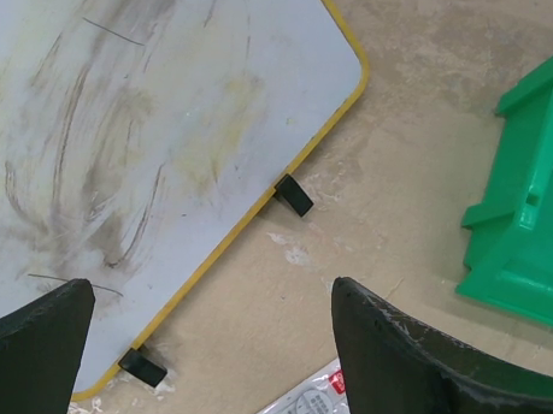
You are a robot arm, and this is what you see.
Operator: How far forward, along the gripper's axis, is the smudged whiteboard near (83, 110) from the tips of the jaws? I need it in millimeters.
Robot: 128mm.
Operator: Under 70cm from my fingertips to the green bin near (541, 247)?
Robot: Yes.
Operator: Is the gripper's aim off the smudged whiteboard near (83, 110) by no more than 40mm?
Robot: No.
